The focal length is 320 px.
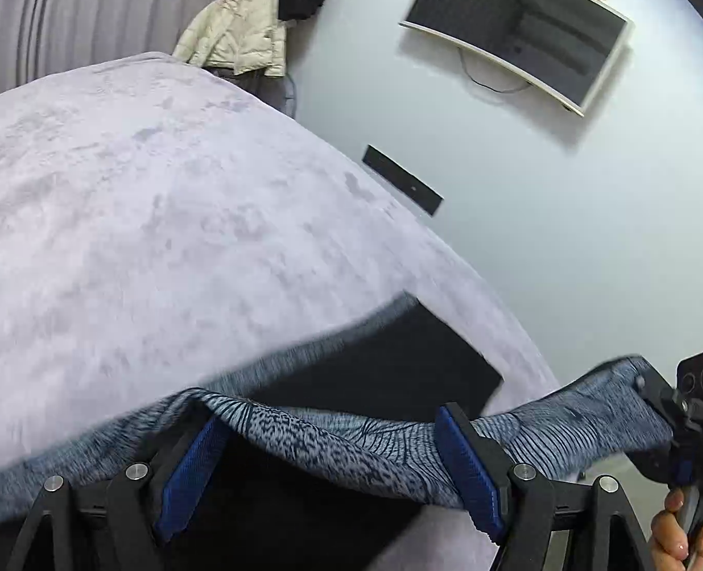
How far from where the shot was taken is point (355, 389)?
230 millimetres

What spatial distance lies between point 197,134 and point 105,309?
35.3cm

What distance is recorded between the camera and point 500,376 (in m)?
0.307

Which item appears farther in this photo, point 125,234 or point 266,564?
point 125,234

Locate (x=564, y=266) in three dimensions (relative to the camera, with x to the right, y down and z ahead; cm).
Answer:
(70.4, -8.1, 88.5)

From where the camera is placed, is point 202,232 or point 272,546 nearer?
point 272,546

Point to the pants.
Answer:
[354, 433]

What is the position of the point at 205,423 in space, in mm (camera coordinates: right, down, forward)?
(-50, 46, 93)

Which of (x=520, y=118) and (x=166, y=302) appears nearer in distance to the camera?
(x=166, y=302)

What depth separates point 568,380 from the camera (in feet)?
3.226

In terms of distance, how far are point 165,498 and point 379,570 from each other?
6.71 inches

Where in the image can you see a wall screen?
[524,31]

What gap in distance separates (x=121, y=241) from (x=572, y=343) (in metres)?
1.256

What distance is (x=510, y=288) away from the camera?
1.056 meters

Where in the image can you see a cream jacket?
(235,26)

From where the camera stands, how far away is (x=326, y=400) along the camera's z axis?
8.47 inches

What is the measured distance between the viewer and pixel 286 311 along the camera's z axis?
26.1 centimetres

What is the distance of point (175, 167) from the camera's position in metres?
0.340

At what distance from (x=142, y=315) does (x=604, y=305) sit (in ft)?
3.852

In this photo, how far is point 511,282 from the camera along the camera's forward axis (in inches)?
41.19

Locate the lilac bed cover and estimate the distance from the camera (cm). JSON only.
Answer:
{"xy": [122, 227], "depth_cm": 25.2}
